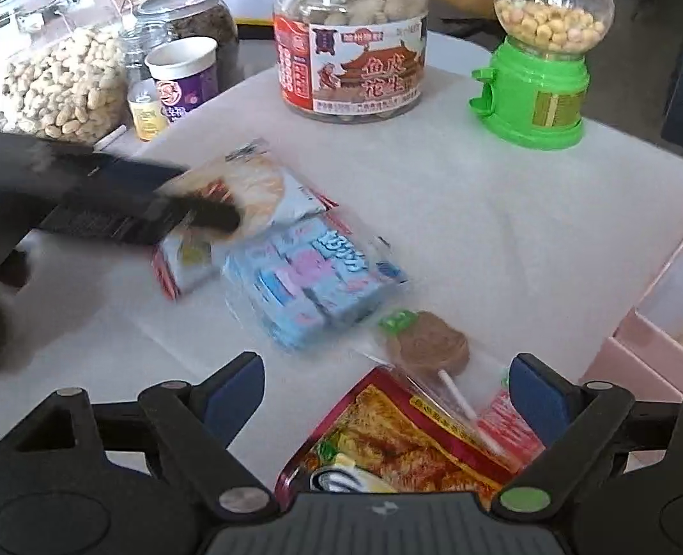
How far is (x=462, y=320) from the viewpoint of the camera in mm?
217

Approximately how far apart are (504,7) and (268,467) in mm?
304

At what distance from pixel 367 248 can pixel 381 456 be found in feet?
0.334

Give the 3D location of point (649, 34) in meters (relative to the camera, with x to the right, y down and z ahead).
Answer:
(1.575, -1.247, 1.847)

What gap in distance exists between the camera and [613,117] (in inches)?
51.54

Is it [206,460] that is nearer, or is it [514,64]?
[206,460]

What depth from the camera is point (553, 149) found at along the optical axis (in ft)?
1.003

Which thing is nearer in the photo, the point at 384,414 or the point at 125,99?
the point at 384,414

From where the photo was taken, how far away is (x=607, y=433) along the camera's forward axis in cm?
6.8

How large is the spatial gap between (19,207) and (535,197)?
272 mm

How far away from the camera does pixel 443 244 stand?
0.250m

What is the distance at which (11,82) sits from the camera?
46.1cm

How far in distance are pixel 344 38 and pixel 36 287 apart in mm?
248

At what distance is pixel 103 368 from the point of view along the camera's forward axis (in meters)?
0.206

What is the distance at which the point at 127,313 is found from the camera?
22.8cm

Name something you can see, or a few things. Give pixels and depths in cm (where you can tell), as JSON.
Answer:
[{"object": "red snack packet", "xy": [398, 442], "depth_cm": 16.9}, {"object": "gold-lidded peanut jar", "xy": [351, 27], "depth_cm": 27.7}, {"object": "green candy dispenser", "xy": [545, 59], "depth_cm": 27.5}, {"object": "wrapped lollipop", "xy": [433, 343], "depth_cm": 19.8}, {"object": "pink box", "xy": [672, 269]}, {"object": "blue candy pack", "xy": [315, 282], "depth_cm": 21.3}]

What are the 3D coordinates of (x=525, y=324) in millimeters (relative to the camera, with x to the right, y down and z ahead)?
(86, 23, 213)

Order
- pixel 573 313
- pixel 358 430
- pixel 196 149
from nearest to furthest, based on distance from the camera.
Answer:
pixel 358 430 → pixel 573 313 → pixel 196 149
